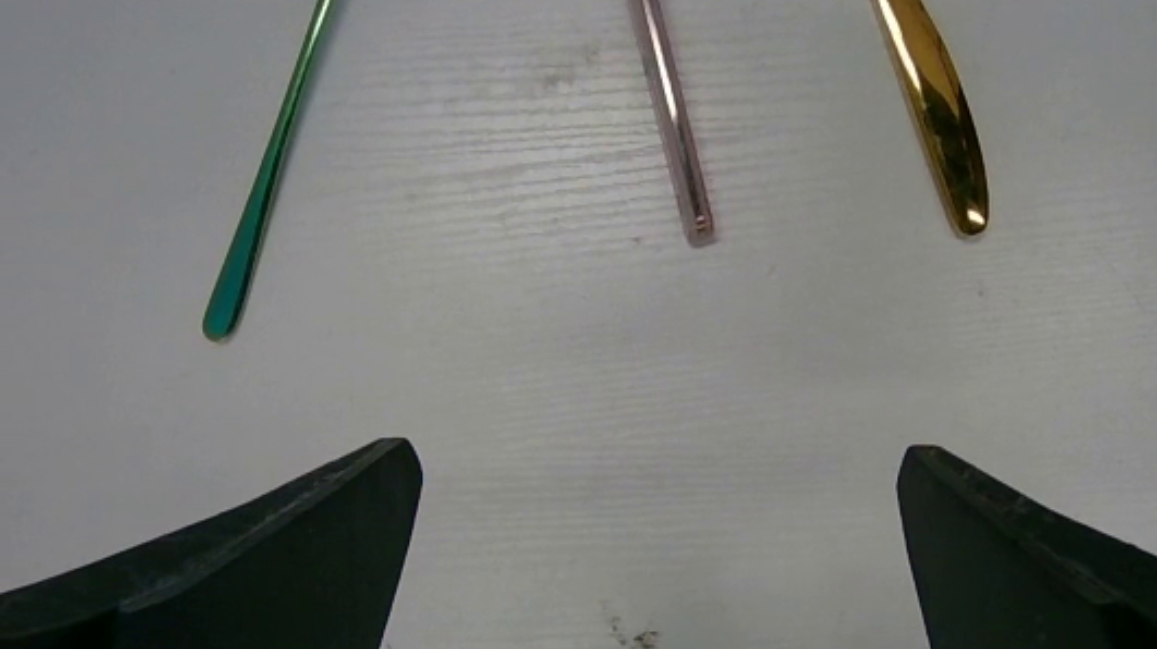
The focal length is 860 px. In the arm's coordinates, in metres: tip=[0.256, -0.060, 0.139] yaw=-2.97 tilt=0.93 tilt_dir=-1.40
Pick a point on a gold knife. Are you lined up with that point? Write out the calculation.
Gold knife: pixel (951, 149)
Where the gripper would land if it went straight down: (673, 436)
Gap right in the image ≈ 0.089 m
Gap up in the image ≈ 0.091 m
Image right, in the arm's axes = (cos(yaw), sin(yaw)) = (cos(-2.97), sin(-2.97)) = (-0.985, -0.171)
Image up, in the arm's axes = (-sin(yaw), cos(yaw)) = (0.171, -0.985)
Move = gap right · image right + gap up · image up = 0.089 · (-0.985, -0.171) + 0.091 · (0.171, -0.985) = (-0.072, -0.105) m
Target = tip + move = (0.256, -0.060) + (-0.072, -0.105) = (0.184, -0.165) m
Length of the move = √((-0.072)² + (-0.105)²) = 0.127 m
Lined up (within 0.02 m)? 0.127 ≥ 0.02, so no
